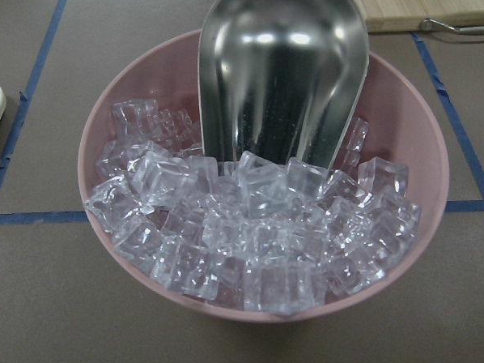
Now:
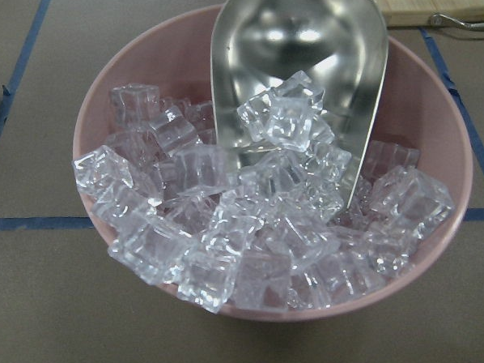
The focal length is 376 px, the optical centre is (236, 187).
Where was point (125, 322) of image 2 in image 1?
[134, 306]
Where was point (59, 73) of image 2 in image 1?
[71, 79]
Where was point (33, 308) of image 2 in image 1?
[50, 294]
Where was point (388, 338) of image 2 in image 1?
[378, 319]
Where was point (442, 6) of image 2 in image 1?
[432, 11]
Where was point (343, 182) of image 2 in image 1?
moved
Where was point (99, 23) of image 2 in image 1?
[108, 32]
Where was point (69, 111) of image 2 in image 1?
[81, 114]
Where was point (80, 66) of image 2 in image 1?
[91, 72]
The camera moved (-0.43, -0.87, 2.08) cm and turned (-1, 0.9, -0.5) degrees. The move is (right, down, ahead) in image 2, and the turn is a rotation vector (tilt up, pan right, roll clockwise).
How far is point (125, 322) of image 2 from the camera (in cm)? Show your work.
Same point in image 1: (134, 306)
Lens distortion: small
With the camera's turn undone = (134, 306) rotated by (1, -0.9, 0.5) degrees = (127, 298)
Disparity in y = 298 - 322 = -24 px
Pixels from centre = 298 - 187 = 111 px
Depth = (focal length * move down - pixels from centre * move ahead) / disparity = (376 * (-0.87) - 111 * 2.08) / (-24) = (-327.12 - 230.88) / (-24) = -558 / (-24) = 23.2 cm
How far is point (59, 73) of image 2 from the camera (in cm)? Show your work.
Same point in image 1: (71, 79)
Lens distortion: small
With the camera's turn undone = (71, 79) rotated by (1, -0.9, 0.5) degrees = (64, 70)
Disparity in x = 64 - 59 = 5 px, too small to triangulate
Estimated depth ~ 35.1 cm
